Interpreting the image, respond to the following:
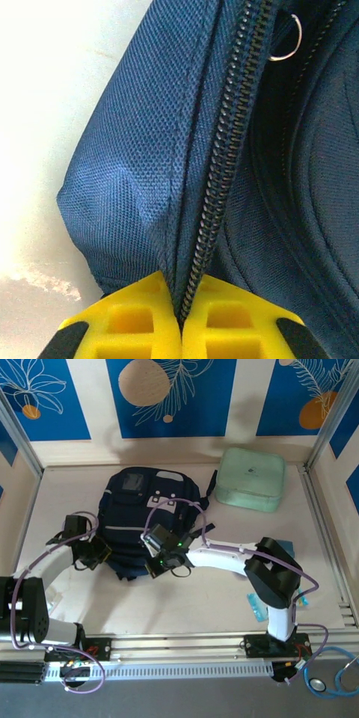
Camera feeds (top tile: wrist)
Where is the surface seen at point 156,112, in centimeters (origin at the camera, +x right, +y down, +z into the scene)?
(-0.5, -1.6, 6.9)

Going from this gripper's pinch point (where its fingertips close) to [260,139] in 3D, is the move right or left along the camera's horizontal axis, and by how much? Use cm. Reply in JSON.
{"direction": "right", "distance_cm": 3.2}

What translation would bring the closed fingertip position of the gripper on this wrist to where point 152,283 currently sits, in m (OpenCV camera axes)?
(-0.009, -0.006, -0.012)

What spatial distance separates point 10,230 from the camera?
0.341 feet

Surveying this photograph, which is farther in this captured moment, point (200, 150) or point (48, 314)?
point (48, 314)

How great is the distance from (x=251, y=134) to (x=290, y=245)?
5.6 cm

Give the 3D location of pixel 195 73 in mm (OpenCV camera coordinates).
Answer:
(3, -23, 64)

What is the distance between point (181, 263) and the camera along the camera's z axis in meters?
0.071

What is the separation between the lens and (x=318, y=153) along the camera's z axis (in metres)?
0.122

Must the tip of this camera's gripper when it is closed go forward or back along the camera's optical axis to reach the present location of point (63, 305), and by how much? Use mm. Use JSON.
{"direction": "forward", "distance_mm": 31}

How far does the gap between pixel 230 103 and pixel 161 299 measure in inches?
1.96

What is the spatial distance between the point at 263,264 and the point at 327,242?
3.1 cm

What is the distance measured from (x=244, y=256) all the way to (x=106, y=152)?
0.255 feet

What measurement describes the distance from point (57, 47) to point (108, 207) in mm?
55

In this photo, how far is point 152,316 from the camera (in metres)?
0.070

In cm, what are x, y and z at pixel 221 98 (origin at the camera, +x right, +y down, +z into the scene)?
(0.9, -1.7, 6.4)

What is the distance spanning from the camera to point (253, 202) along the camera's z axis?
0.124 metres

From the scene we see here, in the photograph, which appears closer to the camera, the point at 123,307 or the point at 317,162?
the point at 123,307

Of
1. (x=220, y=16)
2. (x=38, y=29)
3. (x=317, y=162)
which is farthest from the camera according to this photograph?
(x=317, y=162)

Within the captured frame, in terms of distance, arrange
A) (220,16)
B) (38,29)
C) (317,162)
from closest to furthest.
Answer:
(220,16) → (38,29) → (317,162)

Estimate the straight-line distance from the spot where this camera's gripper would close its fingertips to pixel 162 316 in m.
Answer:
0.028

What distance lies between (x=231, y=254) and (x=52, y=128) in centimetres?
8.5

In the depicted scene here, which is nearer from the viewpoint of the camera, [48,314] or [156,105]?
[156,105]

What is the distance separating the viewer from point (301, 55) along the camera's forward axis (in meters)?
0.115

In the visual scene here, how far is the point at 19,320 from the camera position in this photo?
0.383 ft

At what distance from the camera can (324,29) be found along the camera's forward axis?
0.366ft

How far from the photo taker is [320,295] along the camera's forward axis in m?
0.145
